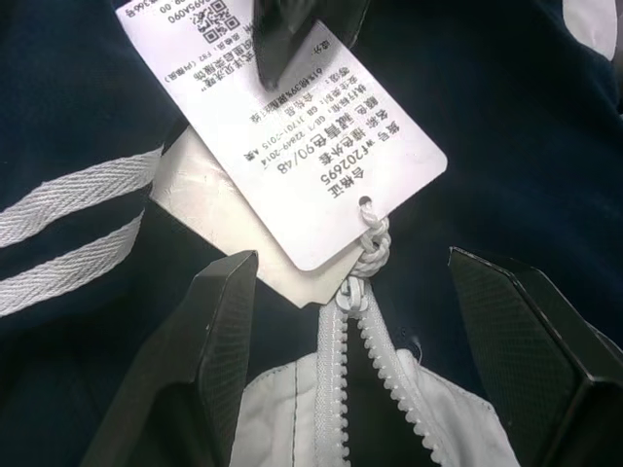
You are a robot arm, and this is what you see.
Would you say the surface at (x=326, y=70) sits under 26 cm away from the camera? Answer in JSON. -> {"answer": true}
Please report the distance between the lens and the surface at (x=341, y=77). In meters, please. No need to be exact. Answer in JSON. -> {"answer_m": 0.13}
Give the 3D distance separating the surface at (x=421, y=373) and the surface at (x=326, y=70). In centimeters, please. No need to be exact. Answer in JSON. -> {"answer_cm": 10}
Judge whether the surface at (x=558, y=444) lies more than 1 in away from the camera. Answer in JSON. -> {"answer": true}
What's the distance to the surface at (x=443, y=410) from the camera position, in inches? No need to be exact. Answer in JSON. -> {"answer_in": 4}
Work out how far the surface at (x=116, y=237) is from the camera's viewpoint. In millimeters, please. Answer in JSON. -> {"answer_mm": 103}
